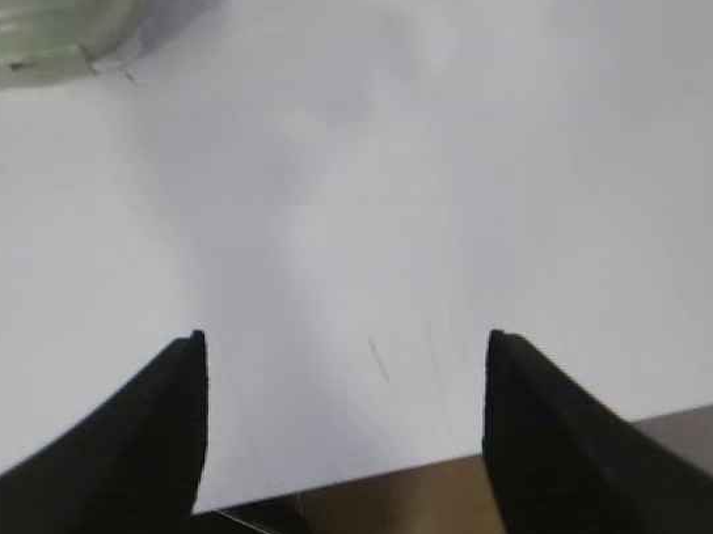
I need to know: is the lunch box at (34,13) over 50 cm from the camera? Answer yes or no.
no
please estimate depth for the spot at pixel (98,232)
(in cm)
~30.1 cm
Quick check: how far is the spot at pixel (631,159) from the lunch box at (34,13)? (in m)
~0.275 m
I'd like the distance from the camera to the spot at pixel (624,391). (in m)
~0.315 m
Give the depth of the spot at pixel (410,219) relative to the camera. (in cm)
~31.2 cm
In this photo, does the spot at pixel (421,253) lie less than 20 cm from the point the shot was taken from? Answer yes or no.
no
